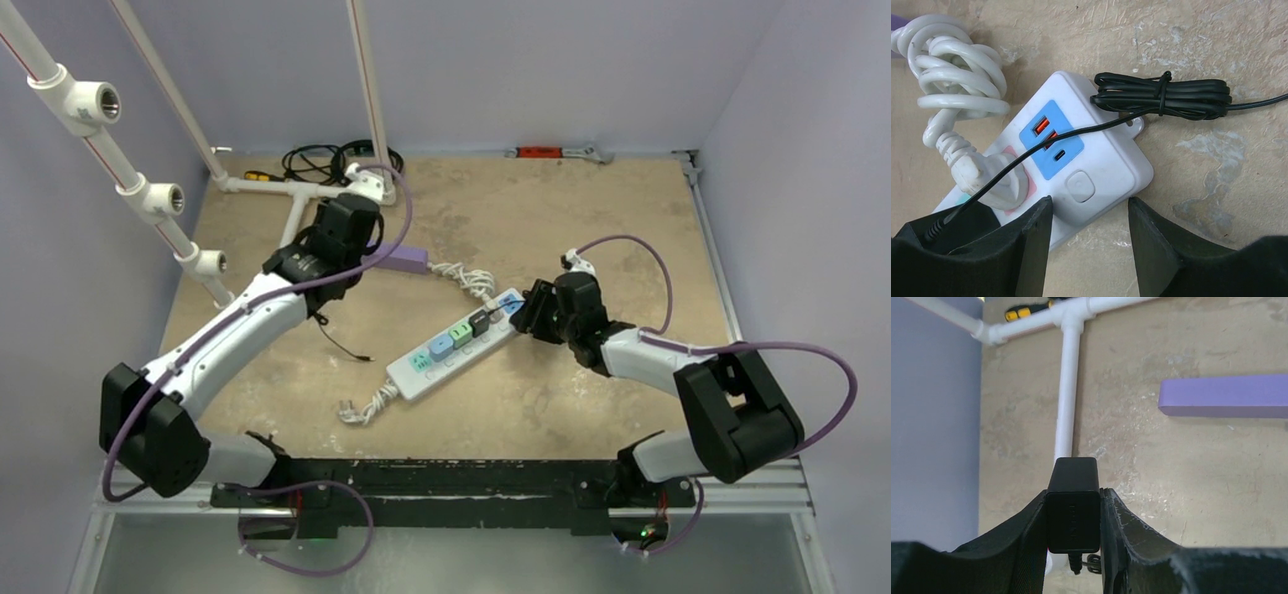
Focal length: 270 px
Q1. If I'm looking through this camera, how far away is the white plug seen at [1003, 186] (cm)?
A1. 15.1 cm

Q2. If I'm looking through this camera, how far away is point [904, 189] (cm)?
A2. 28.7 cm

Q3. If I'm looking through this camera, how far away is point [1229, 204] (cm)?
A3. 13.6 cm

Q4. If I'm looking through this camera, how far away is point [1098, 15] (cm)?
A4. 16.5 cm

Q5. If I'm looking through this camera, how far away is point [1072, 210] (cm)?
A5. 14.5 cm

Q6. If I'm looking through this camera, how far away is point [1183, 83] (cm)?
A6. 12.4 cm

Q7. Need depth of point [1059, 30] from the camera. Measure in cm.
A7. 17.9 cm

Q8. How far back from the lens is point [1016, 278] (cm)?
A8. 7.5 cm

